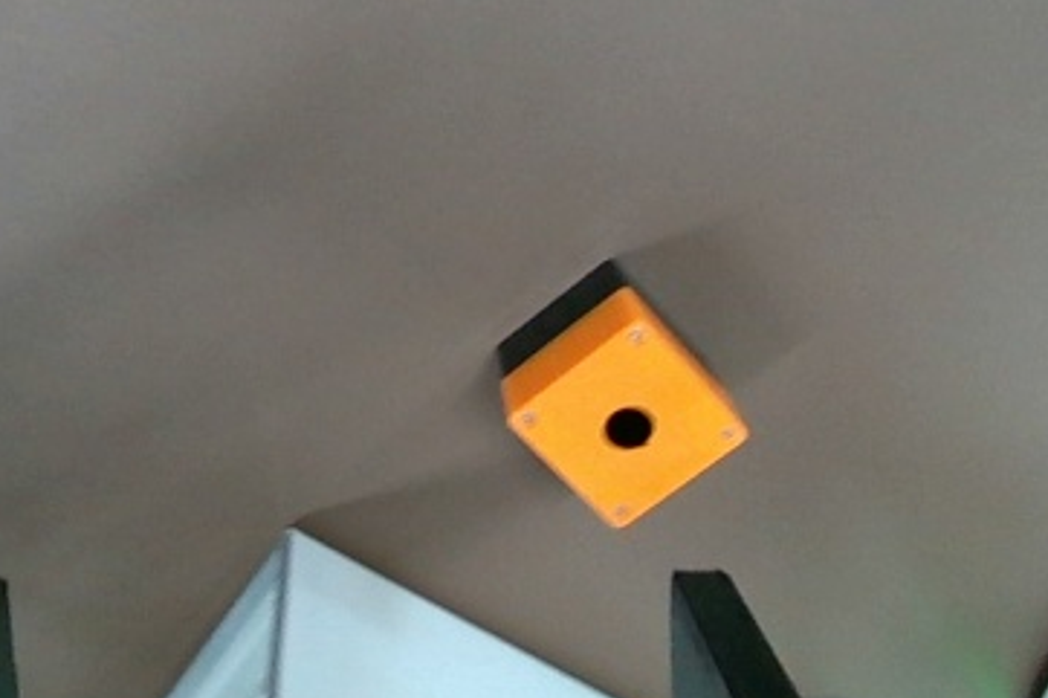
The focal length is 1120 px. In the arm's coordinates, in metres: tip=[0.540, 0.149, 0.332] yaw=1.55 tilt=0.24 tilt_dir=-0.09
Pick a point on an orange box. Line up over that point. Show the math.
Orange box: at (623, 415)
Going straight down, the gripper lands at: (392, 55)
Offset right in the picture ≈ 0.098 m
Offset up in the picture ≈ -0.149 m
Picture right, in the arm's axes = (cos(yaw), sin(yaw)) = (cos(1.55), sin(1.55)) = (0.021, 1.000)
Picture up, in the arm's axes = (-sin(yaw), cos(yaw)) = (-1.000, 0.021)
Move = offset right × picture right + offset up × picture up = 0.098 × (0.021, 1.000) + (-0.149) × (-1.000, 0.021) = (0.151, 0.095) m
New position = tip + move = (0.540, 0.149) + (0.151, 0.095) = (0.691, 0.244) m
Length of the move = √(0.151² + 0.095²) = 0.178 m
Lined up before the move (within 0.02 m)? 0.178 ≥ 0.02, so no
